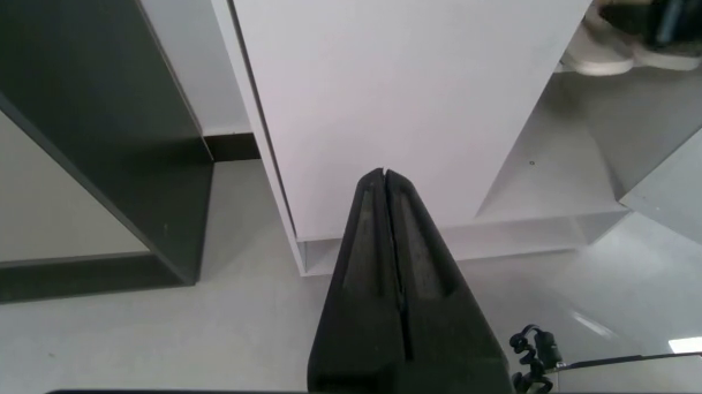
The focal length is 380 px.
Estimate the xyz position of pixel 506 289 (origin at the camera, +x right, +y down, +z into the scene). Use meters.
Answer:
(0.249, 0.149, 0.600)

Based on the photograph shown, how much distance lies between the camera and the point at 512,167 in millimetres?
555

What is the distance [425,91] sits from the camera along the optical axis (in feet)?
1.021

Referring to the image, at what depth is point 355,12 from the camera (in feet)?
0.816

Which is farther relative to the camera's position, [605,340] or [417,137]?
[605,340]

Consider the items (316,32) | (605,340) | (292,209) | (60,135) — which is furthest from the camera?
(605,340)

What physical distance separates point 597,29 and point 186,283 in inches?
24.90

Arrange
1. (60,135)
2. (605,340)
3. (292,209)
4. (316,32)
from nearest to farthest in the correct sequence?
(316,32), (60,135), (292,209), (605,340)

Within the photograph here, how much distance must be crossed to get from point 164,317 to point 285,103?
0.441 metres

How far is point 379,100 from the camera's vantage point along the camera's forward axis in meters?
0.315

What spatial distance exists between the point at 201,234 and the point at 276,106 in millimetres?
402

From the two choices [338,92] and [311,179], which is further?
[311,179]

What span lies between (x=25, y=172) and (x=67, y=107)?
0.071m

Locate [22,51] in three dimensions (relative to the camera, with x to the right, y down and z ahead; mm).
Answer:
(-258, -115, 297)

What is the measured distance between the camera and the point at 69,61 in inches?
13.73

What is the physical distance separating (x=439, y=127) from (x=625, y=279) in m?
0.491

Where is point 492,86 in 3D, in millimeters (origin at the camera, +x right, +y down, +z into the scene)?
(118, -92, 313)

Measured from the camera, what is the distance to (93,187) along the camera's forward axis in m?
0.373

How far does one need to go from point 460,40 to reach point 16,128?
1.164 feet

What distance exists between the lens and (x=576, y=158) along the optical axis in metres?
0.559

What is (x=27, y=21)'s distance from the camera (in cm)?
30.3

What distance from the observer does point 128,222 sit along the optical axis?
0.432 meters
